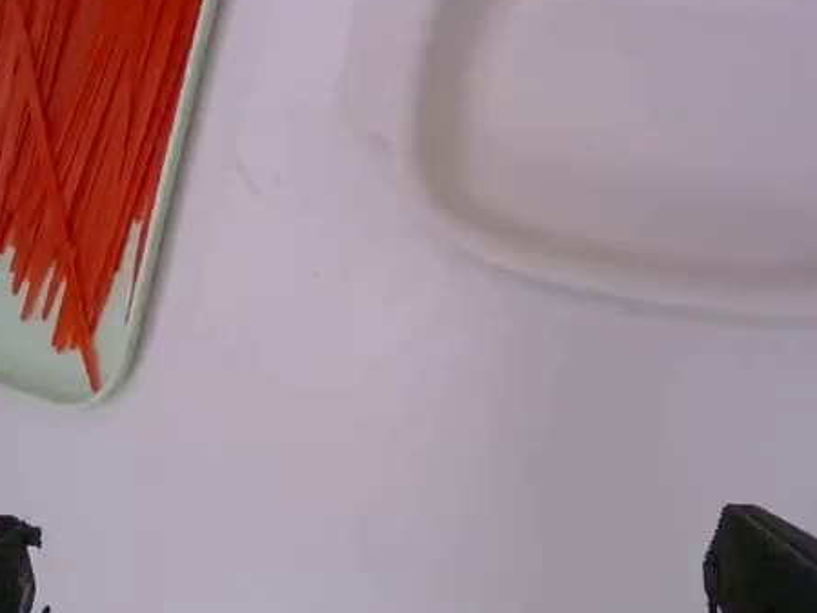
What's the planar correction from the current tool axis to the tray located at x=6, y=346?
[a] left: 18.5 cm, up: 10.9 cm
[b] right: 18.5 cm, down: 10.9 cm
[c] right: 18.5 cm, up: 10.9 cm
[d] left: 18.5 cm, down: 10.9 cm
d
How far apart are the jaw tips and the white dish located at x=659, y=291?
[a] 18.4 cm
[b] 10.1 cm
a
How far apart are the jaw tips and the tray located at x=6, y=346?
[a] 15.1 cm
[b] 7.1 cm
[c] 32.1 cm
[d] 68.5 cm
c
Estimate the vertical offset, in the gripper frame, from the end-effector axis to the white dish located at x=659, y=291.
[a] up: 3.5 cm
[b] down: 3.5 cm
b
